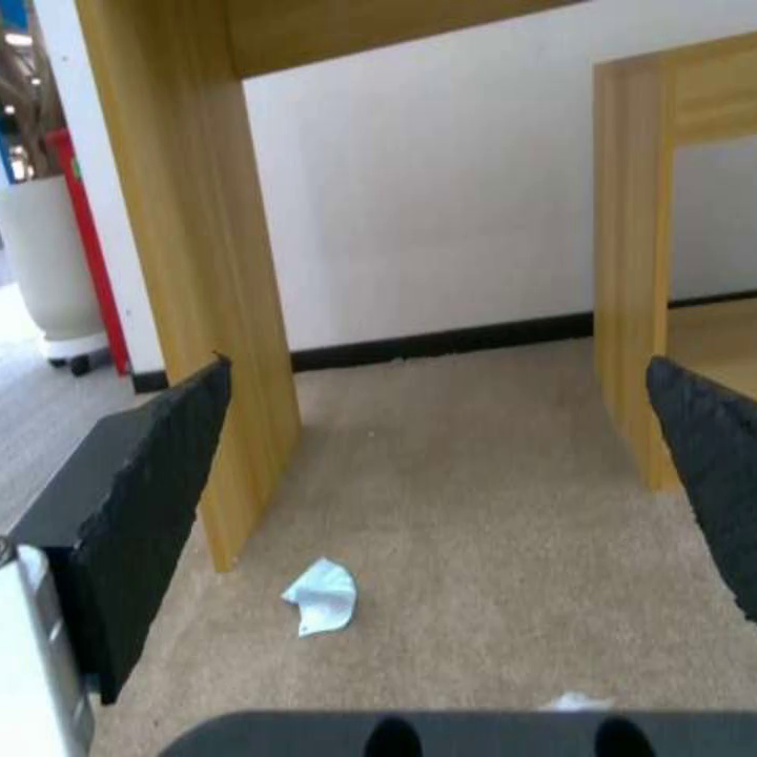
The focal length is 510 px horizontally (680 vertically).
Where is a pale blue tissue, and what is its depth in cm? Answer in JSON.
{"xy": [324, 598], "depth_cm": 71.2}
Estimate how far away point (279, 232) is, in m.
1.320
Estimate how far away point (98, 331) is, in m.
1.693
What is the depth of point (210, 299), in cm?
80.4
